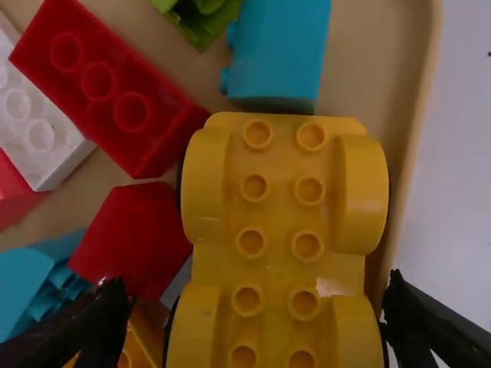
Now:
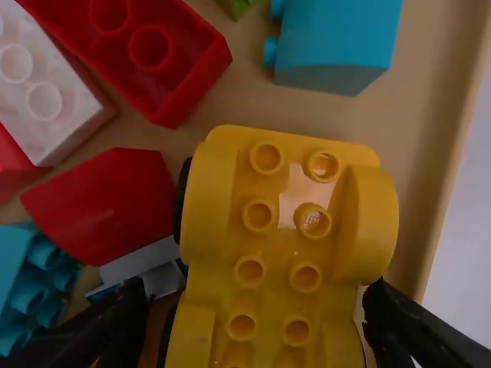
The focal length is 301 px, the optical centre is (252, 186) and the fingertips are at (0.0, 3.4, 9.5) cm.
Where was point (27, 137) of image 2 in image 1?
[28, 167]
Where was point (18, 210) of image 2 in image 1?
[28, 231]
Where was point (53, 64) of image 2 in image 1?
[46, 104]
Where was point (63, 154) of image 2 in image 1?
[59, 178]
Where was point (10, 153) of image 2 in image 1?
[14, 182]
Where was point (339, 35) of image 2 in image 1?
[277, 66]
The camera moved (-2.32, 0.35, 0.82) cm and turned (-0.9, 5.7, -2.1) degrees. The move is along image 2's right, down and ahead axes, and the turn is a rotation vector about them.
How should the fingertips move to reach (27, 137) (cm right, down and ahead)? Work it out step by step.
Same point in image 1: (28, 167)
Lens distortion: small
Without the rotation = (28, 167) rotated by (0.9, -5.7, 2.1) degrees = (-22, 151)
Disparity in x = -22 - 27 = -49 px
Pixels from centre = -22 - 252 = -274 px
Depth = (focal length * move right - pixels from centre * move ahead) / disparity = (301 * (-2.32) - (-274) * 0.82) / (-49) = (-698.32 - (-224.68)) / (-49) = -473.64 / (-49) = 9.7 cm
Right of the camera = (x - centre x) * depth / focal length = (27 - 252) * 9.7 / 301 = -7.3 cm
Down from the camera = (y - centre y) * depth / focal length = (137 - 186) * 9.7 / 301 = -1.6 cm
From the fingertips = (right, down, depth) - fingertips = (-7.3, -1.6, 9.7) - (0.0, 3.4, 9.5) = (-7.3, -5.0, 0.2) cm
Between the fingers? no
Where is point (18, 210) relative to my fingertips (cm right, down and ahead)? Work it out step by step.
Same point in image 1: (28, 231)
Lens distortion: small
Without the rotation = (28, 231) rotated by (0.9, -5.7, 2.1) degrees = (-23, 220)
Disparity in x = -23 - 18 = -41 px
Pixels from centre = -23 - 252 = -275 px
Depth = (focal length * move right - pixels from centre * move ahead) / disparity = (301 * (-2.32) - (-275) * 0.82) / (-41) = (-698.32 - (-225.5)) / (-41) = -472.82 / (-41) = 11.5 cm
Right of the camera ≈ -9.1 cm
Down from the camera ≈ 0.9 cm
From the fingertips = (right, down, depth) - fingertips = (-9.1, 0.9, 11.5) - (0.0, 3.4, 9.5) = (-9.1, -2.5, 2.0) cm
Between the fingers? no
